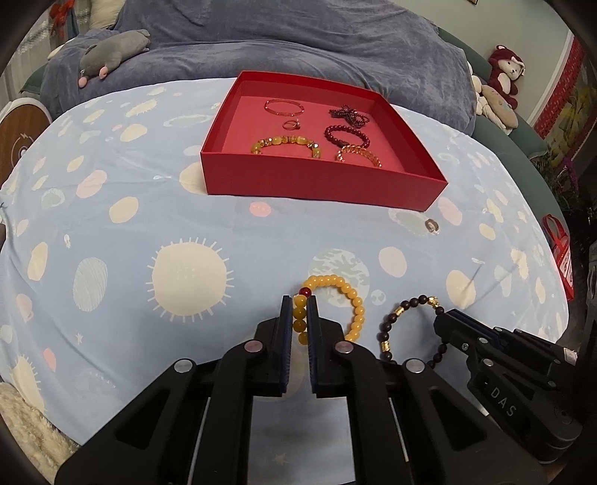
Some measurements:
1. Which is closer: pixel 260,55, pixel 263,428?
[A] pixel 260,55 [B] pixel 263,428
B
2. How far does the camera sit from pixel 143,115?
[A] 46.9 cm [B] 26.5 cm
B
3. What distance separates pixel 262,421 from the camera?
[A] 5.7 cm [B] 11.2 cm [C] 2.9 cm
B
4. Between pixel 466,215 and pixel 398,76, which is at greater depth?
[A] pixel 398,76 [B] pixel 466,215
A
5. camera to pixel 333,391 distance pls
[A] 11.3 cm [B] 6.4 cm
B
